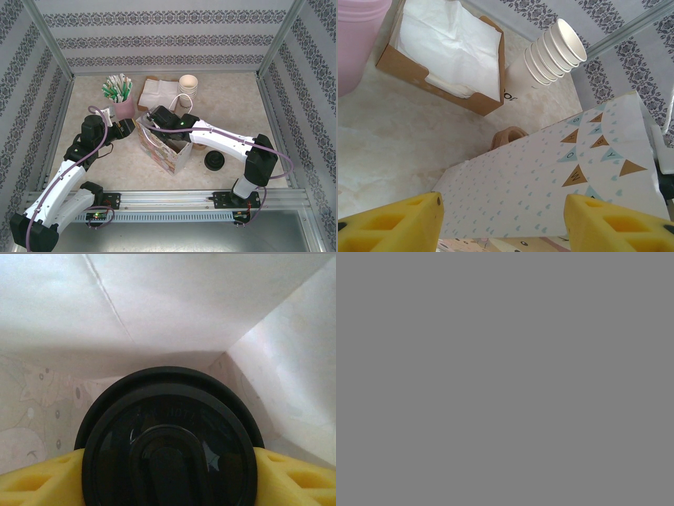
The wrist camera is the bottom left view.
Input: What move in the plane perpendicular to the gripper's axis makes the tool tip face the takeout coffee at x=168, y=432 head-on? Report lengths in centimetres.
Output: left: 0.1, then up: 2.1
